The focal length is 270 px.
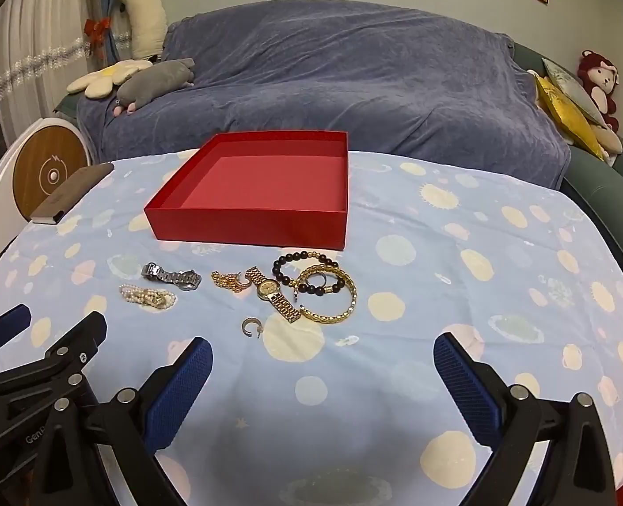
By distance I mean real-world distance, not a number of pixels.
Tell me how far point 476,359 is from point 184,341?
0.260 metres

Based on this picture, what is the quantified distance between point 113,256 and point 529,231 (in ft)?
1.976

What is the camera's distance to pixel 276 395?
7.20 inches

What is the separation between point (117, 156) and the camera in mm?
945

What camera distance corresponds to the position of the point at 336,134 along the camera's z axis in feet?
1.411

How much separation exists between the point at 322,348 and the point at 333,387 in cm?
3.6

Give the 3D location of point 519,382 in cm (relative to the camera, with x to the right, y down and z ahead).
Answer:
(18.6, 11.7, 17.0)

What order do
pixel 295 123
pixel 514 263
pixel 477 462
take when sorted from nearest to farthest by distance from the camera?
1. pixel 477 462
2. pixel 514 263
3. pixel 295 123

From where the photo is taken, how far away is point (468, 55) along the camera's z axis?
94.9 centimetres

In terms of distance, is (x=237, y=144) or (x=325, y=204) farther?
(x=237, y=144)

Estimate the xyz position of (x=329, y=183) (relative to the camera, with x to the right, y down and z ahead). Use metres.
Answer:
(0.026, -0.103, 0.393)

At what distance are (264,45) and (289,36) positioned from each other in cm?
13.4

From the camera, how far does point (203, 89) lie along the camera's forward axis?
1.018 m

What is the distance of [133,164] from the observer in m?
0.498

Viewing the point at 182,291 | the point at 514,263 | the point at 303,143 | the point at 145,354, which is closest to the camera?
the point at 145,354

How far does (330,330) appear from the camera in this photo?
8.86 inches

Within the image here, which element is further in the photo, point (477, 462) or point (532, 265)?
point (532, 265)

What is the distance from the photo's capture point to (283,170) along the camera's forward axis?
0.427m

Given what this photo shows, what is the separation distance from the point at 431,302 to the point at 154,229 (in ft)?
1.075

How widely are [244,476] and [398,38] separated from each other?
1.521 meters

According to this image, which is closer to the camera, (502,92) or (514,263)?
(514,263)

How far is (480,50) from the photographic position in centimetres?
93.8

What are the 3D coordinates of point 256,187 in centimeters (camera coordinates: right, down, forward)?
(-8.1, -9.7, 39.2)
